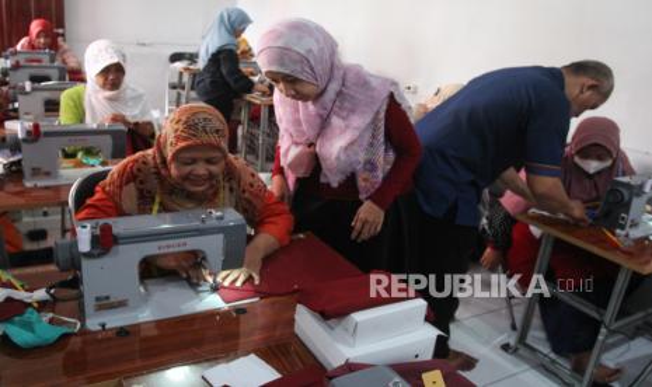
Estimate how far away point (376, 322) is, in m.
1.01
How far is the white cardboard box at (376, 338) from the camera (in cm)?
102.0
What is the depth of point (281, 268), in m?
1.40
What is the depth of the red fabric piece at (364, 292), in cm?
104.8
